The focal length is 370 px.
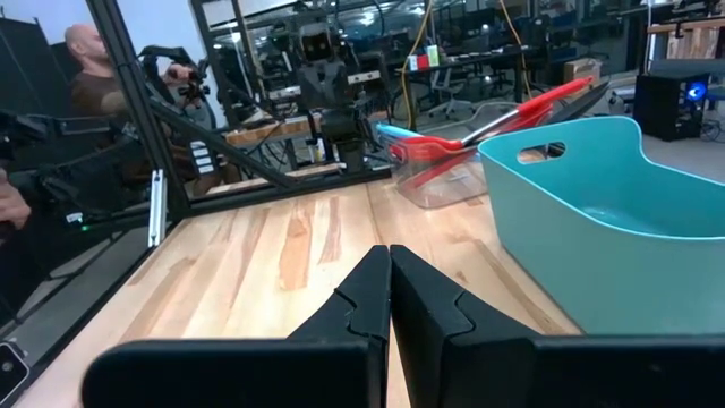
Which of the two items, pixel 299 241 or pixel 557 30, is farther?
pixel 557 30

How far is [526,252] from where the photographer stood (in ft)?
1.19

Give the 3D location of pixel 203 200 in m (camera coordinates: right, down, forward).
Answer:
(-0.330, -0.010, 0.764)

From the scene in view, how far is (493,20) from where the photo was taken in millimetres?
3538

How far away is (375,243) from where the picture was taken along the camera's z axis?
501mm

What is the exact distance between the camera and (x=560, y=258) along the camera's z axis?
0.996 ft

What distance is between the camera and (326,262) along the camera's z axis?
479 mm

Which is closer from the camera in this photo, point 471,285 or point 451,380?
point 451,380

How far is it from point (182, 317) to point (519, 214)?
380 millimetres

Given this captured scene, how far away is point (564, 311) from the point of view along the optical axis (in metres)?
0.32

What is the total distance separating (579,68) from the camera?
3953 millimetres

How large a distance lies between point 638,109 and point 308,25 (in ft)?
12.15

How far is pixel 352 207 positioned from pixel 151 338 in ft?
1.14

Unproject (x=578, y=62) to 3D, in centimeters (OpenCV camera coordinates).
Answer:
(234.5, -153.7, 394.6)

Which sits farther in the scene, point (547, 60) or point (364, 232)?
point (547, 60)

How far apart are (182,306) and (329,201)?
0.31 meters

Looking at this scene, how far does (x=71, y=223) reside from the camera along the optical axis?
751mm
